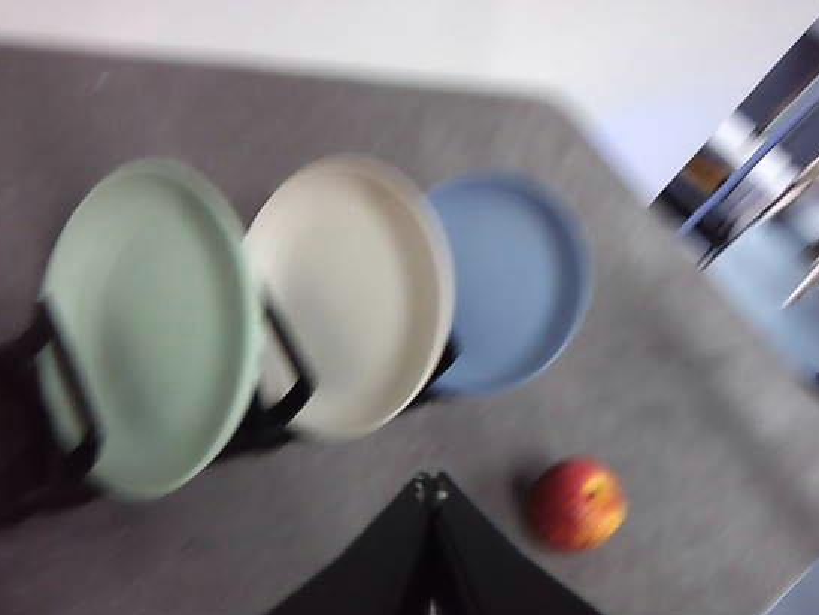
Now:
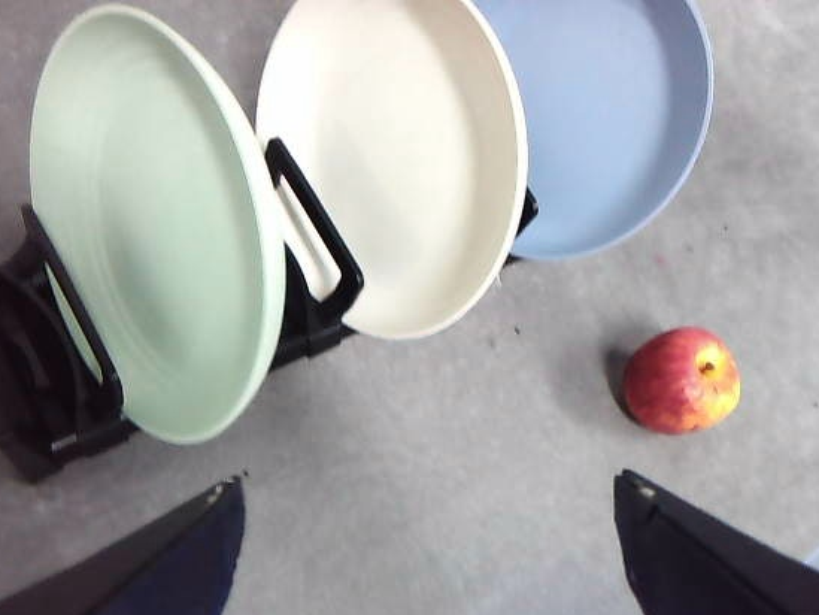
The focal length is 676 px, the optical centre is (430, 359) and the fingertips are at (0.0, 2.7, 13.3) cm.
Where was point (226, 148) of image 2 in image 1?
[225, 270]
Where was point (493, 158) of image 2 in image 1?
[422, 305]
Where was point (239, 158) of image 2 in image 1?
[236, 276]
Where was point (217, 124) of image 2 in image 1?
[220, 253]
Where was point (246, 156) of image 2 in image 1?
[242, 273]
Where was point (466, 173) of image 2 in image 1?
[403, 314]
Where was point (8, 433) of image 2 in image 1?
out of view
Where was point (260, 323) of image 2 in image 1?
[237, 390]
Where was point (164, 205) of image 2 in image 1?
[162, 311]
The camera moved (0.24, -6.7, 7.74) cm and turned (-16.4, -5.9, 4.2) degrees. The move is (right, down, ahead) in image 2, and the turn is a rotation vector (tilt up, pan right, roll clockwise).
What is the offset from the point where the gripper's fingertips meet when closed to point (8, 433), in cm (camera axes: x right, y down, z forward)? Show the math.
Match in image 1: out of view, so can't triangulate
Estimated depth ≈ 30.6 cm
Right of the camera = (x - centre x) * depth / focal length = (8 - 430) * 30.6 / 676 = -19.1 cm
Down from the camera = (y - centre y) * depth / focal length = (433 - 359) * 30.6 / 676 = 3.3 cm
Offset = (right, down, depth) - fingertips = (-19.1, 3.3, 30.6) - (0.0, 2.7, 13.3) = (-19.1, 0.6, 17.3) cm
If I closed now, would that point be between the fingertips? no
